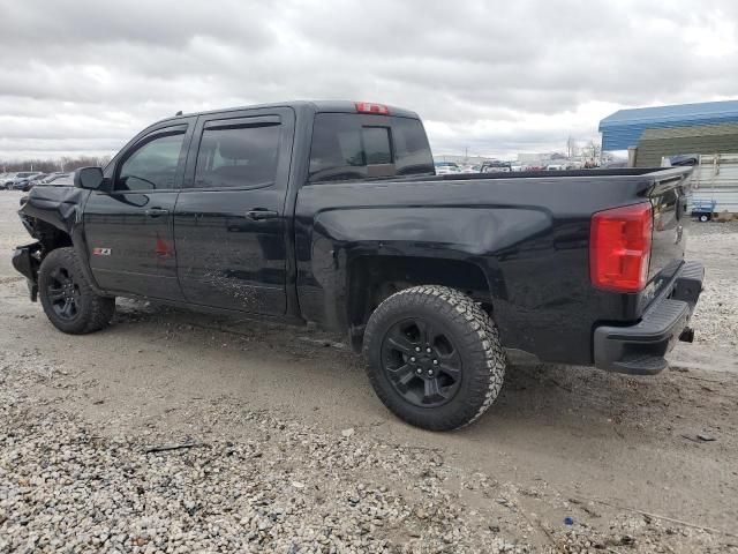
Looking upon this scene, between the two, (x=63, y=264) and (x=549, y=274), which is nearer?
(x=549, y=274)

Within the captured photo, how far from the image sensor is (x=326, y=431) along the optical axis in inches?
135

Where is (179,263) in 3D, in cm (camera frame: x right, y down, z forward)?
(-142, -10, 436)

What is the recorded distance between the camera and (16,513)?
2607mm

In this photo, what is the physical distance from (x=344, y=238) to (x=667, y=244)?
1810 millimetres

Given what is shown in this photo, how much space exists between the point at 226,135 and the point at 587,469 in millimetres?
3178

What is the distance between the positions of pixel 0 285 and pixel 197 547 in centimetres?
687

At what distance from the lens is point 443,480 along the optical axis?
2879 millimetres

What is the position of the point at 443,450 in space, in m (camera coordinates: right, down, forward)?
(0.40, 0.94, 3.16)

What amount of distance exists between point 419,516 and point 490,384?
0.81 m

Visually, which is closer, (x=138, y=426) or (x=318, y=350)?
(x=138, y=426)

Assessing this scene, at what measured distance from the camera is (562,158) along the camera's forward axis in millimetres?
66875

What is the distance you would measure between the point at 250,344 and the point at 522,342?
8.98ft

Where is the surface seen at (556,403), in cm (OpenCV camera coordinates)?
(121, 82, 377)

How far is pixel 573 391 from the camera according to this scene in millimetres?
3936

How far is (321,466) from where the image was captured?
3010 millimetres

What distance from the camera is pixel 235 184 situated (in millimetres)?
4086

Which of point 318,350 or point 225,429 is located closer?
point 225,429

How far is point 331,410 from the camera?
3.71m

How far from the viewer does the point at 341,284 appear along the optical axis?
3576 millimetres

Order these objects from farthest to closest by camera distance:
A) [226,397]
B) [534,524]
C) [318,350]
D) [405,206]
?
[318,350]
[226,397]
[405,206]
[534,524]

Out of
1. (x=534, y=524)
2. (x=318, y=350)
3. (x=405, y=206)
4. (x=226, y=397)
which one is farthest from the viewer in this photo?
(x=318, y=350)

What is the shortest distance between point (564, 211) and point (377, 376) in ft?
4.67
